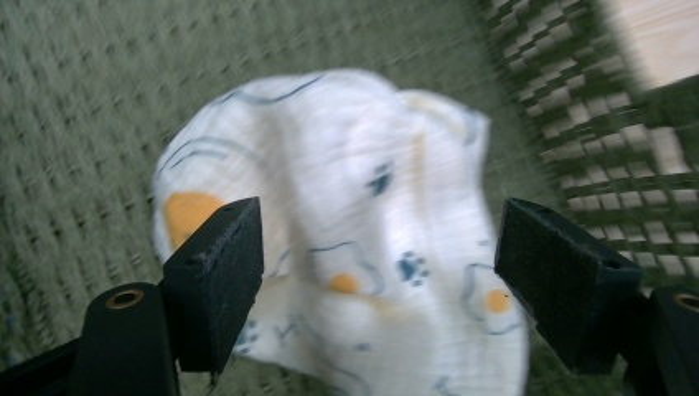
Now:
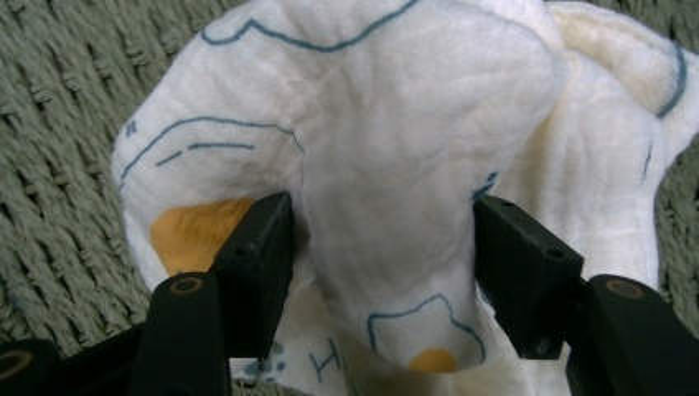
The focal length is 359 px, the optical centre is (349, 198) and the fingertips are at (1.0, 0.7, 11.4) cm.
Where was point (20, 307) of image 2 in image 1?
[50, 315]
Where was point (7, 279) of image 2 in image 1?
[46, 289]
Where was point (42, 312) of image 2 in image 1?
[67, 316]
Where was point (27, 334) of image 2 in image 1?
[51, 337]
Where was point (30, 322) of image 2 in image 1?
[56, 327]
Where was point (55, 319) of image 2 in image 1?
[75, 321]
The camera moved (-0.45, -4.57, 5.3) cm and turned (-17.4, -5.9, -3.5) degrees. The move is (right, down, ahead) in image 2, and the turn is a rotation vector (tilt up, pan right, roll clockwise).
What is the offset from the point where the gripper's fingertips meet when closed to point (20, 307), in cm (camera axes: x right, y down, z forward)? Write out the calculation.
In image 1: (50, 315)
Lens distortion: small
Corrected for the turn = (50, 315) rotated by (17.4, 5.9, 3.5) degrees = (115, 183)
Shift in y = 183 - 307 = -124 px
Pixels from centre = 183 - 198 = -15 px
Depth = (focal length * move down - pixels from centre * move ahead) / shift = (359 * (-4.57) - (-15) * 5.3) / (-124) = (-1640.63 - (-79.5)) / (-124) = -1561.13 / (-124) = 12.6 cm
Right of the camera: about -11.7 cm
Down from the camera: about 3.9 cm
Offset = (right, down, depth) - fingertips = (-11.7, 3.9, 12.6) - (1.0, 0.7, 11.4) = (-12.7, 3.2, 1.2) cm
Is that point where the fingertips would close? no
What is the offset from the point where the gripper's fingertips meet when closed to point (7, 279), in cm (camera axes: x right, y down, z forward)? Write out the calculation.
In image 1: (46, 289)
Lens distortion: small
Corrected for the turn = (46, 289) rotated by (17.4, 5.9, 3.5) degrees = (109, 160)
Shift in y = 160 - 279 = -119 px
Pixels from centre = 160 - 198 = -38 px
Depth = (focal length * move down - pixels from centre * move ahead) / shift = (359 * (-4.57) - (-38) * 5.3) / (-119) = (-1640.63 - (-201.4)) / (-119) = -1439.23 / (-119) = 12.1 cm
Right of the camera = (x - centre x) * depth / focal length = (7 - 349) * 12.1 / 359 = -11.5 cm
Down from the camera = (y - centre y) * depth / focal length = (279 - 198) * 12.1 / 359 = 2.7 cm
Offset = (right, down, depth) - fingertips = (-11.5, 2.7, 12.1) - (1.0, 0.7, 11.4) = (-12.5, 2.0, 0.7) cm
Is that point where the fingertips would close? no
